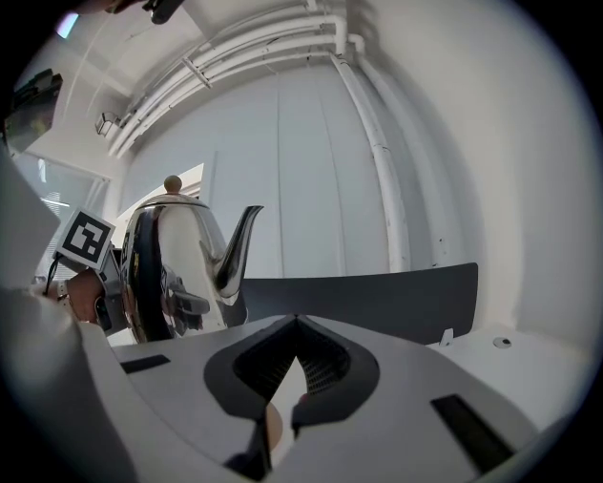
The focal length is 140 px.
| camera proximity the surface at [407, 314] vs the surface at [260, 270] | the surface at [407, 314] |
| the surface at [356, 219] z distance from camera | 64.5 centimeters |
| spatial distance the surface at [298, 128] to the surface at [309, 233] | 64.9 centimeters |
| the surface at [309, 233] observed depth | 67.8 centimeters |
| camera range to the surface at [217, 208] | 78.9 centimeters |
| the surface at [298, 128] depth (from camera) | 74.5 centimeters |
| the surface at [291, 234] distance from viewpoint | 69.3 centimeters |
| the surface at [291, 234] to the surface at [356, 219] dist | 31.5 centimeters |
